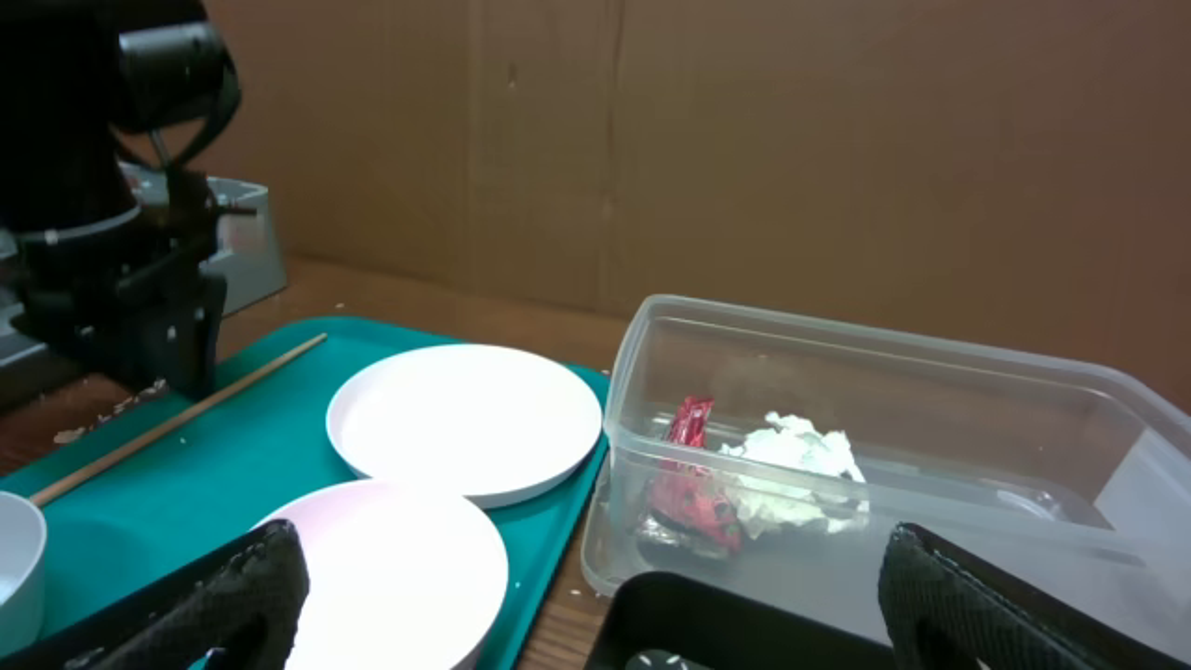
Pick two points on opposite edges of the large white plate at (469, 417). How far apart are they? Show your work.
Physical span ≈ 18.2 cm
Edges: (342, 387), (588, 451)
Span in the image = √((588 - 342)² + (451 - 387)²) = 254 px
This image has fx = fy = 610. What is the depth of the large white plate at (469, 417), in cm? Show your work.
Distance from the camera = focal length × physical span / span in the image = 610 × 18.2 / 254 = 43.7 cm
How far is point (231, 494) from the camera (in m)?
0.35
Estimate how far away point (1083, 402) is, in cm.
38.2
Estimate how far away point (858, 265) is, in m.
0.56
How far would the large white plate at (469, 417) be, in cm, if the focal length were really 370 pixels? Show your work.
Distance from the camera = focal length × physical span / span in the image = 370 × 18.2 / 254 = 26.5 cm
